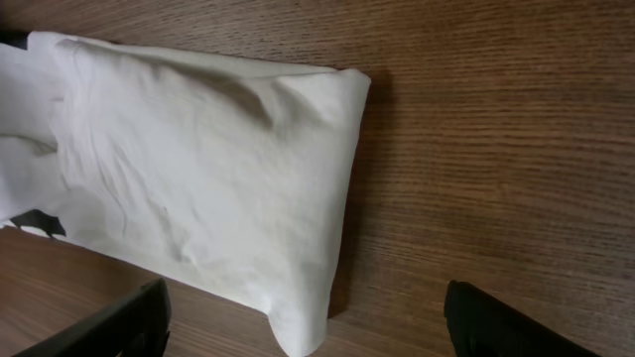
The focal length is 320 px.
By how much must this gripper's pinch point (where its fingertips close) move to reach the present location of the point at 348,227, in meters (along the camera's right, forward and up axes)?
(0.019, 0.087, 0.007)

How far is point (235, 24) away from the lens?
0.177 metres

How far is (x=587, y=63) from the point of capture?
0.396ft

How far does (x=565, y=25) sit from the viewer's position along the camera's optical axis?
12.1 centimetres

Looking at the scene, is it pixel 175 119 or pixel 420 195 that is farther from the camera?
pixel 175 119

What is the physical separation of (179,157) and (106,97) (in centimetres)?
7.3

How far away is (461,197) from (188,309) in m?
0.230

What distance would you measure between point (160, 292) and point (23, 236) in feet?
1.287

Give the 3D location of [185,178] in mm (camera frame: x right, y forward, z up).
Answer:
(-85, 210, 0)

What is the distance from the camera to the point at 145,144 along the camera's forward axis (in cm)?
21.7

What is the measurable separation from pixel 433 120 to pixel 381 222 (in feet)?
0.194

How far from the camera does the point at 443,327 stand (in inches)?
6.83

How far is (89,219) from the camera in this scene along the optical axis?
275 mm

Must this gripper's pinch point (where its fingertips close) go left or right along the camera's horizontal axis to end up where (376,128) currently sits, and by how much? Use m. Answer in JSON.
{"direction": "right", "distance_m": 0.031}

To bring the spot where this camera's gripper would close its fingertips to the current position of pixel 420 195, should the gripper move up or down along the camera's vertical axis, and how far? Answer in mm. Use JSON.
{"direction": "up", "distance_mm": 26}

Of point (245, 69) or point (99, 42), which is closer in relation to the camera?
point (245, 69)

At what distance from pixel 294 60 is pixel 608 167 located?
146mm

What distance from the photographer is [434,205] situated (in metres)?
0.159

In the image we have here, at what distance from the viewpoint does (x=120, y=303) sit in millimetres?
74

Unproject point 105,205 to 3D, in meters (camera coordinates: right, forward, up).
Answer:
(-0.169, 0.258, -0.023)

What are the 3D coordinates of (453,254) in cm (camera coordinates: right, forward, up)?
(7.0, 16.1, -3.9)

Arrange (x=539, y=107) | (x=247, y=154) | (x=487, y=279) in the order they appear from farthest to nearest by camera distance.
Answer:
(x=247, y=154), (x=487, y=279), (x=539, y=107)

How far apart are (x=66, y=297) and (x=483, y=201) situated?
0.425 m

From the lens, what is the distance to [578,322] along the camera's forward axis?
0.145 m

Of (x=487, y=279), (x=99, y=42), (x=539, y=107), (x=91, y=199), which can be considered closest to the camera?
(x=539, y=107)

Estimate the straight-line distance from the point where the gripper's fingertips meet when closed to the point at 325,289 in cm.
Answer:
9.4

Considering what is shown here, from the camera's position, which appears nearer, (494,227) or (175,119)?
(494,227)
